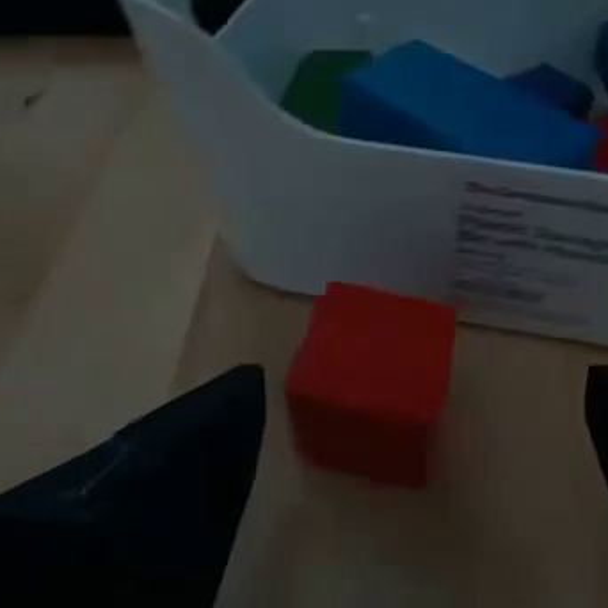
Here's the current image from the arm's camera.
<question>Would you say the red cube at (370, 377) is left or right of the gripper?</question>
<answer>The answer is left.</answer>
